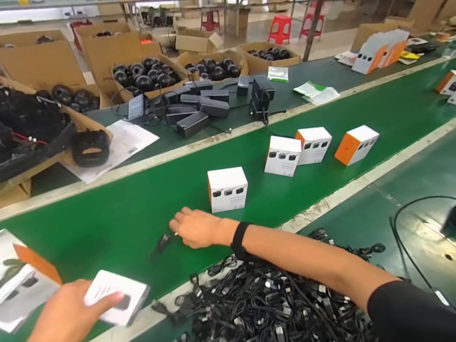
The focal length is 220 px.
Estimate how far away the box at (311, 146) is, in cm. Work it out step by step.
Edge pixels: (314, 127), (314, 163)
Physical size ≈ 13.1 cm
Apparent size = 163 - 127 = 36 px
Distance from the camera = focal length * physical size / apparent size = 220 * 13.1 / 36 = 80.1 cm
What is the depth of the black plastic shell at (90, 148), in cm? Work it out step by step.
Edge pixels: (70, 148), (109, 148)
Physical size ≈ 12.0 cm
Apparent size = 109 - 70 = 39 px
Distance from the camera = focal length * physical size / apparent size = 220 * 12.0 / 39 = 67.7 cm
